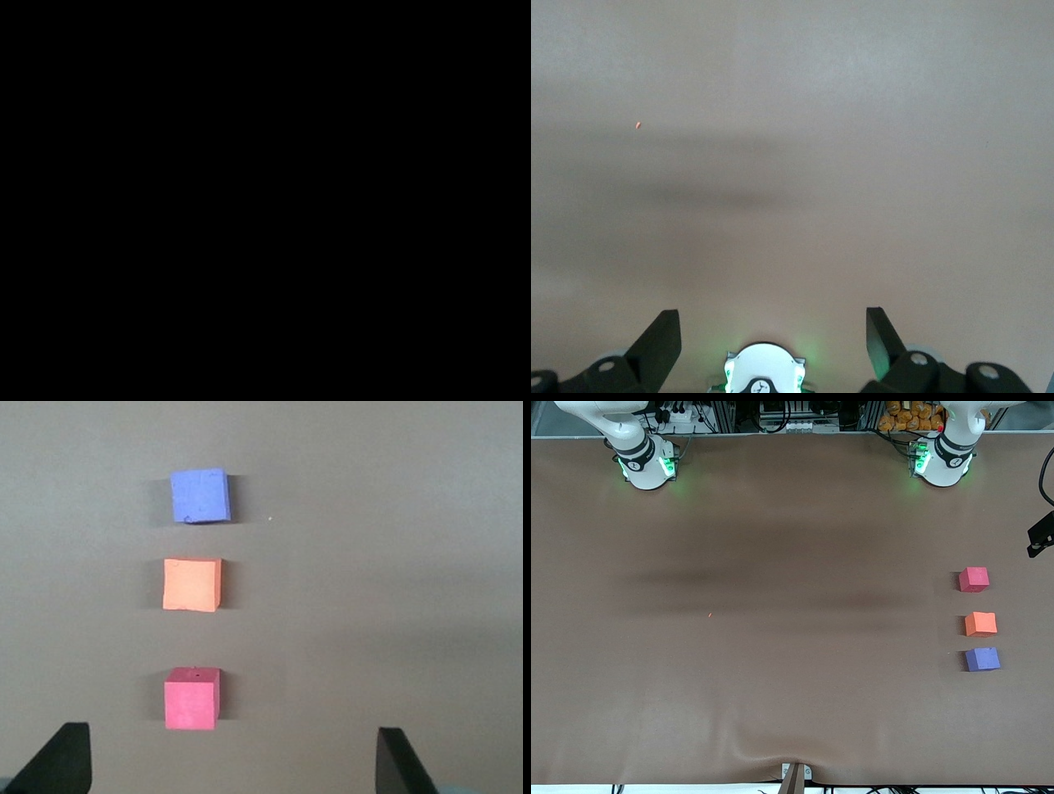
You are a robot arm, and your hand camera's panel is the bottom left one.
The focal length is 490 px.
1. Move the end effector until it points at the purple-blue cube at (199, 496) — how far in each direction, sideways and vertical?
[A] 6.5 cm right, 11.2 cm down
[B] 6.5 cm left, 11.2 cm up
[C] 6.5 cm left, 11.2 cm down
[D] 6.5 cm right, 11.2 cm up
B
2. Relative to where the hand is now, is the orange block at (192, 583) left or right?
[A] right
[B] left
B
3. Could you work out how far sideways the hand has to go to line up with the pinkish-red cube at (192, 698)?
[A] 7.7 cm left
[B] 7.7 cm right
A
4. Identify whether the end effector should move up or down in the wrist image to point at the orange block at (192, 583).
[A] down
[B] up
B
5. How far forward of the tool tip is the orange block at (192, 583), along the tool axis?
[A] 173.7 cm
[B] 40.3 cm
[C] 83.6 cm
[D] 19.4 cm
B
